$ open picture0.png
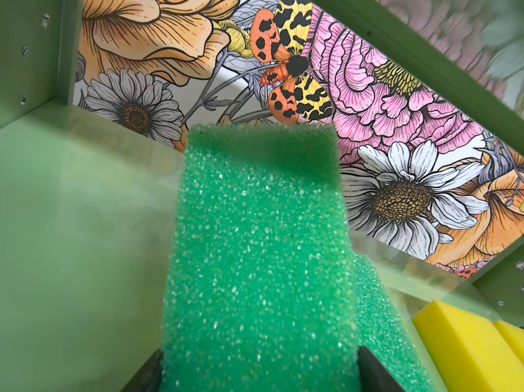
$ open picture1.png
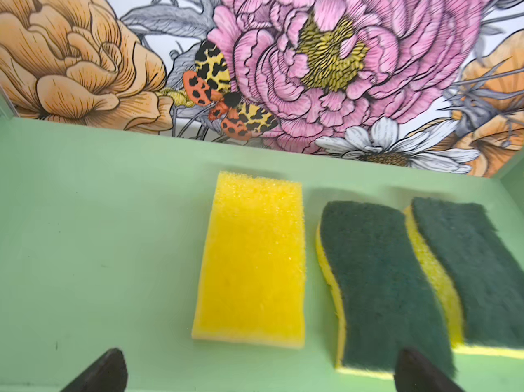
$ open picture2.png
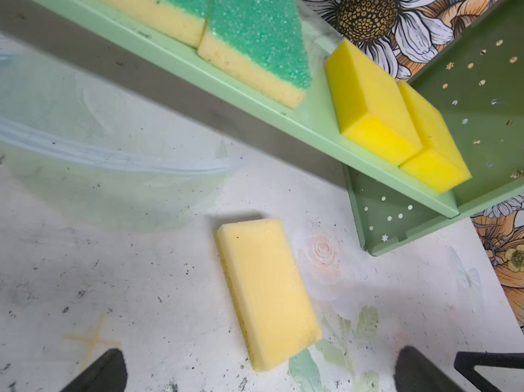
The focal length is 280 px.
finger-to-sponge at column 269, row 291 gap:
15 centimeters
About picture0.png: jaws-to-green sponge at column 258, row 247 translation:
0 centimeters left, 3 centimeters up, 2 centimeters forward
